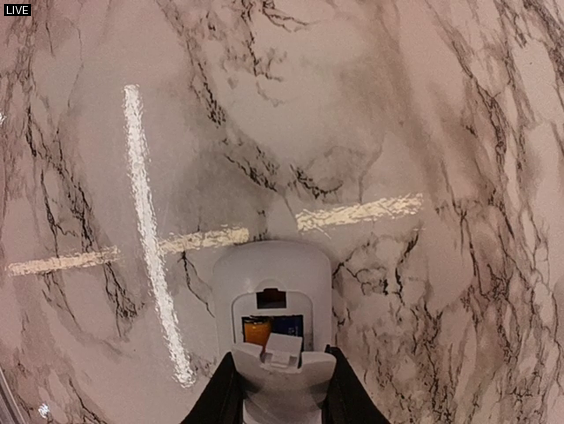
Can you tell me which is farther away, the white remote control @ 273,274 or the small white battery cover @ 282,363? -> The white remote control
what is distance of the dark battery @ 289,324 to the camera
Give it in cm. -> 10.0 cm
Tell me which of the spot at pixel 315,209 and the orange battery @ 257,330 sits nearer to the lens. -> The orange battery @ 257,330
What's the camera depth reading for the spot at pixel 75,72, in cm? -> 12.1 cm
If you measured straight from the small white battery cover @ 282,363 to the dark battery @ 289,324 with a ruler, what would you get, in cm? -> 3.1 cm
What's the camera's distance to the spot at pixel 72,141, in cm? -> 12.1 cm
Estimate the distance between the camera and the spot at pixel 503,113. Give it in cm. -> 12.2 cm
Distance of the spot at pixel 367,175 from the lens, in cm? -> 12.1 cm
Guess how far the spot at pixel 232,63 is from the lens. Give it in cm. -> 12.1 cm
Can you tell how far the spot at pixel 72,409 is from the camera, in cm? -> 12.1 cm
